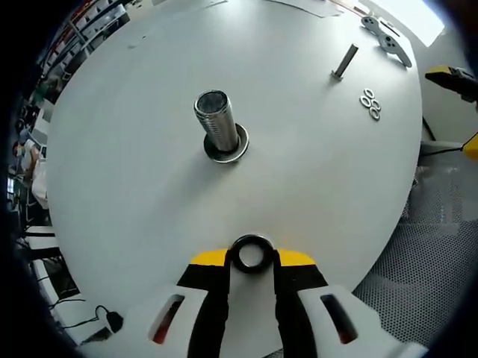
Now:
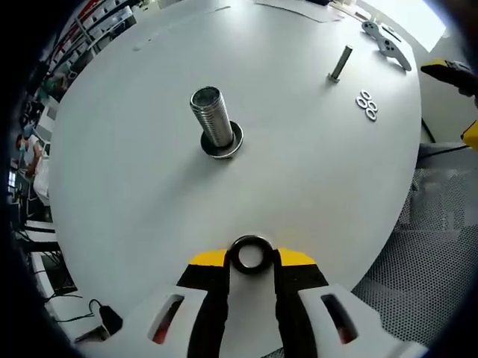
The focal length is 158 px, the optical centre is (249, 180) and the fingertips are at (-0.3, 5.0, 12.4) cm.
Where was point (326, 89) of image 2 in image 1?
[329, 88]
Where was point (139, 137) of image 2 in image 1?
[137, 140]
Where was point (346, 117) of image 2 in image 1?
[349, 116]
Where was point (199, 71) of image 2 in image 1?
[198, 70]
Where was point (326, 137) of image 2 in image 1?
[331, 138]
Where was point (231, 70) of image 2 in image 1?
[231, 68]
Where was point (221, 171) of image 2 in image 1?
[225, 175]
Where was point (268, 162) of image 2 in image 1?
[274, 166]
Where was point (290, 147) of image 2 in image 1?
[295, 149]
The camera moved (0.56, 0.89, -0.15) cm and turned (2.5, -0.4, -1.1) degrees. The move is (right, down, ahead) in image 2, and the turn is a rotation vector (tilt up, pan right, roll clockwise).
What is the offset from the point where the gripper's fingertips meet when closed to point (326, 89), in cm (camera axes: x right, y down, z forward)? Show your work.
In image 1: (329, 88)
Lens distortion: too large to triangulate
Depth by eye ≈ 15.6 cm
Right of the camera ≈ 9.5 cm
Down from the camera ≈ -11.4 cm
From the fingertips = (right, down, depth) − fingertips = (9.5, -11.4, 15.6) − (-0.3, 5.0, 12.4) = (9.8, -16.4, 3.2) cm
Between the fingers? no
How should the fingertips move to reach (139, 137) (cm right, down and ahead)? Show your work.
In image 1: (137, 140)
Lens distortion: too large to triangulate
Depth by eye ≈ 14.8 cm
Right of the camera ≈ -13.0 cm
Down from the camera ≈ -5.1 cm
From the fingertips = (right, down, depth) − fingertips = (-13.0, -5.1, 14.8) − (-0.3, 5.0, 12.4) = (-12.7, -10.1, 2.4) cm
Between the fingers? no
